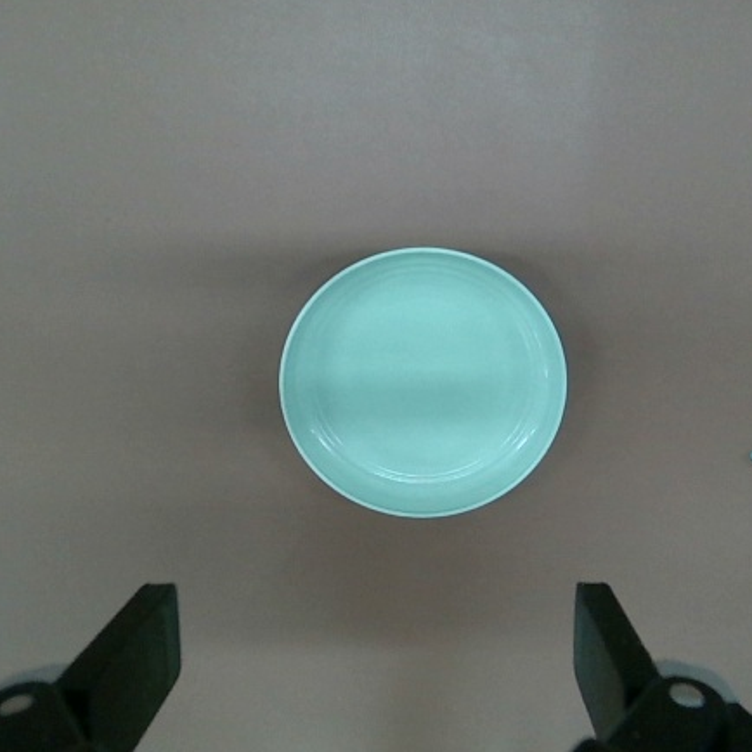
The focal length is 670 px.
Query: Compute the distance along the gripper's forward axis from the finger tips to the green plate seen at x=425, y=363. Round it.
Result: 0.32 m.
